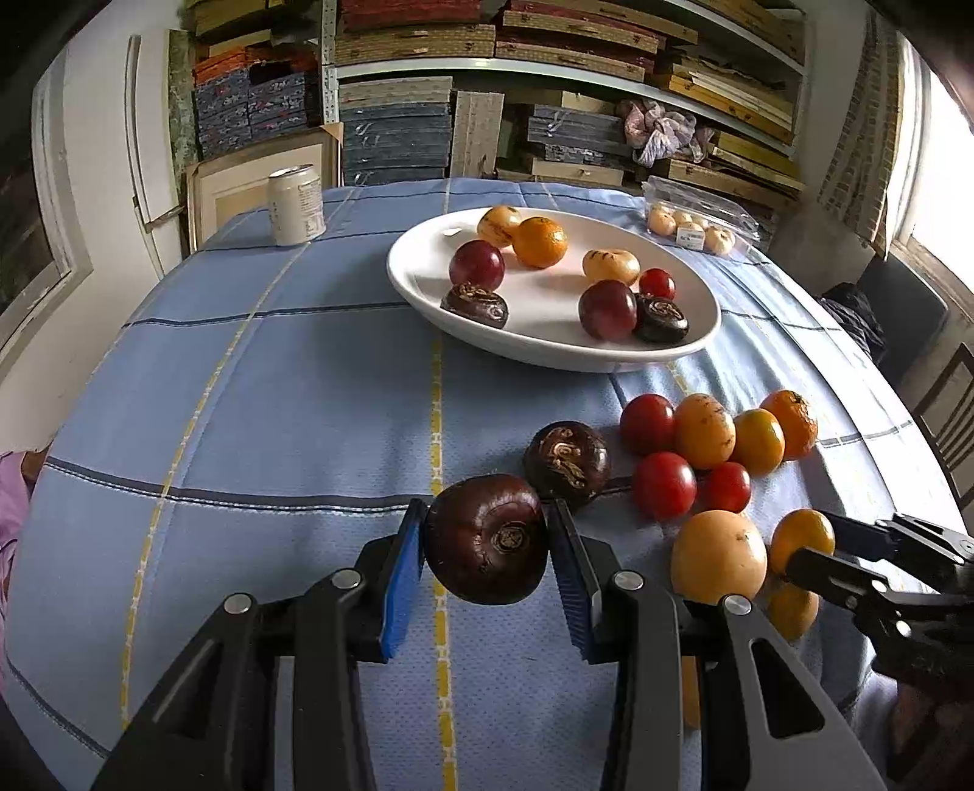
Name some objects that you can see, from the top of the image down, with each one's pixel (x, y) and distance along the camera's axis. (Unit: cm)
- white can: [294, 195], 30.6 cm
- clear plastic container: [692, 217], 44.3 cm
- tan round fruit: [497, 227], 29.5 cm
- small orange citrus fruit: [539, 242], 28.0 cm
- dark red grape: [478, 263], 24.2 cm
- tan round fruit: [621, 265], 25.9 cm
- red cherry tomato: [657, 282], 25.6 cm
- dark red grape: [607, 309], 21.1 cm
- white oval plate: [543, 328], 24.4 cm
- red cherry tomato: [647, 423], 16.9 cm
- tan round fruit: [705, 431], 16.0 cm
- red cherry tomato: [665, 487], 14.7 cm
- red cherry tomato: [727, 487], 15.0 cm
- tan round fruit: [716, 554], 11.3 cm

